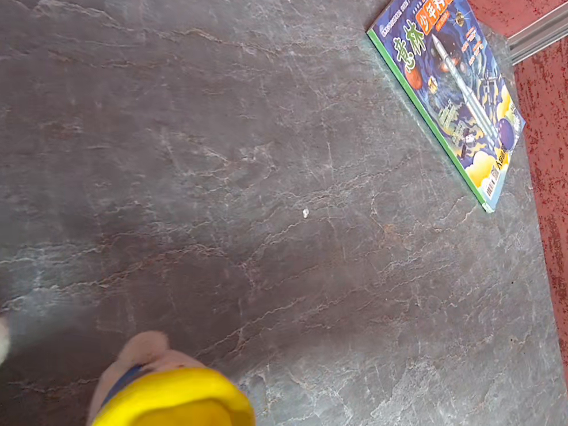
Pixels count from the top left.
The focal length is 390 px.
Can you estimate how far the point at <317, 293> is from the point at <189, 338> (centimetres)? 10.4 centimetres
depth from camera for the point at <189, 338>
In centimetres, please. 26.4 centimetres
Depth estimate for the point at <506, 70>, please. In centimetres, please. 58.0 centimetres
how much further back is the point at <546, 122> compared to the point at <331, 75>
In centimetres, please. 23.0 centimetres
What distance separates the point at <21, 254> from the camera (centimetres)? 23.6 centimetres
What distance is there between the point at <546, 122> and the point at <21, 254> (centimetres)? 71.9 centimetres
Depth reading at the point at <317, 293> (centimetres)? 31.9 centimetres
